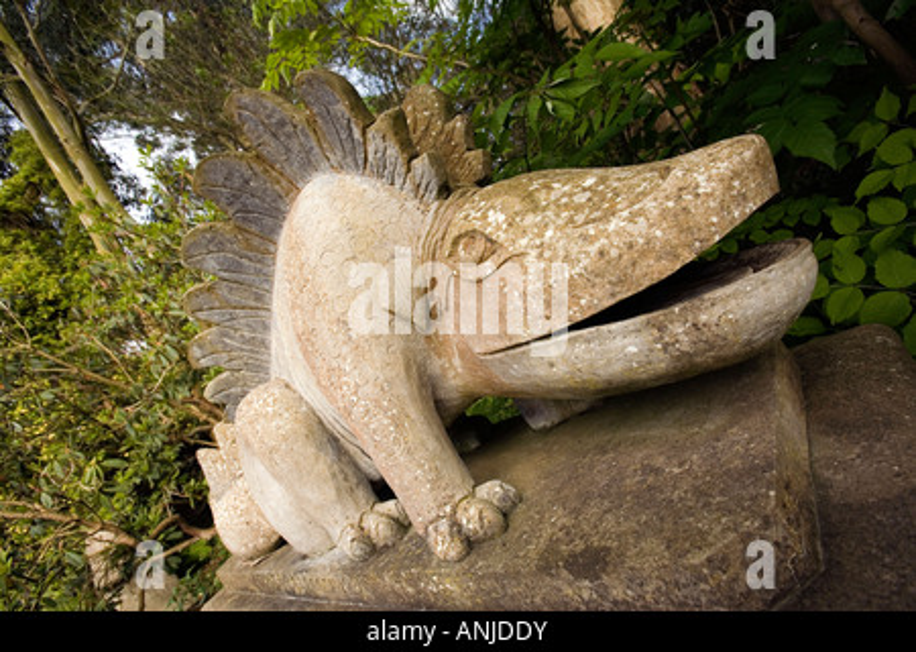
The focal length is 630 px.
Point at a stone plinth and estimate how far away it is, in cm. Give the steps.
Location: (605, 516)
Edge pixels: (214, 608), (807, 461)
Apparent size = sqrt((807 - 214)^2 + (608 - 461)^2) = 611 px
Actual size: about 92.0 cm
Distance = focal length * actual size / apparent size = 630 * 92.0 / 611 = 94.9 cm
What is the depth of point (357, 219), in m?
1.158
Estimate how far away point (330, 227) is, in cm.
116.2
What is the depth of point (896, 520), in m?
0.791
